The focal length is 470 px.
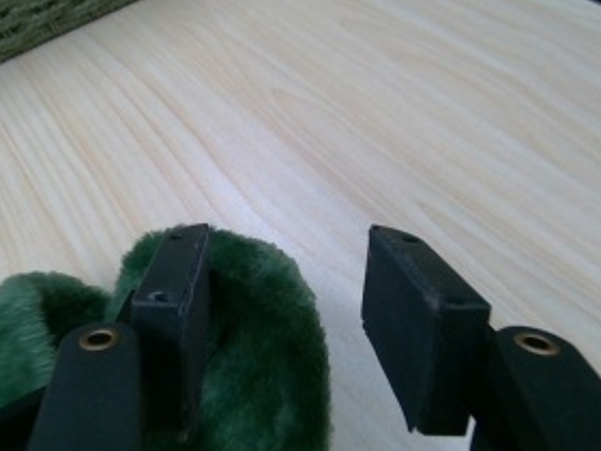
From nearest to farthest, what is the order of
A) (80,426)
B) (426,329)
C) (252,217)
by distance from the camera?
1. (80,426)
2. (426,329)
3. (252,217)

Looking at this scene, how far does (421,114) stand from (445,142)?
2.1 cm

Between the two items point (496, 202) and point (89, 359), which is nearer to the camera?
point (89, 359)

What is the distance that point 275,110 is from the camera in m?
0.245

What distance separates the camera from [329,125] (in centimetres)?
23.9

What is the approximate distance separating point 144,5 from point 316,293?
23.3 centimetres

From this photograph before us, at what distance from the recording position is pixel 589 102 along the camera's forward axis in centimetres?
24.8

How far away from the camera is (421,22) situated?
28.4cm

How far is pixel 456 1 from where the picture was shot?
0.295m

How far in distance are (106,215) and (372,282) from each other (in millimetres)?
151

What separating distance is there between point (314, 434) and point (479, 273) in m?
0.112

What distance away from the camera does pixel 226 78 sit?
259 millimetres

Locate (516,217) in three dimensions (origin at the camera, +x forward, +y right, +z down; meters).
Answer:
(0.209, 0.090, -0.003)

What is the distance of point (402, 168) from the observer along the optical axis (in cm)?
22.4

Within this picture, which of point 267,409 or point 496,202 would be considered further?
point 496,202

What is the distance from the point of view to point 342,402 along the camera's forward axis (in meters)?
0.167

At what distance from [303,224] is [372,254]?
0.107m

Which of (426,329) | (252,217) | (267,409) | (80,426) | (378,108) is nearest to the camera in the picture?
(80,426)

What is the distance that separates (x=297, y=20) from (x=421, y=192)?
0.143 m

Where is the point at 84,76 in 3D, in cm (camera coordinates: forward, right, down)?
(26.1, -12.7, -8.8)

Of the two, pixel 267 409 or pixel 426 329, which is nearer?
pixel 426 329

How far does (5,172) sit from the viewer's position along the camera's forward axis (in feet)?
0.727

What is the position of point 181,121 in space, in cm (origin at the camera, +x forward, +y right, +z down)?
(24.0, -6.3, -5.5)
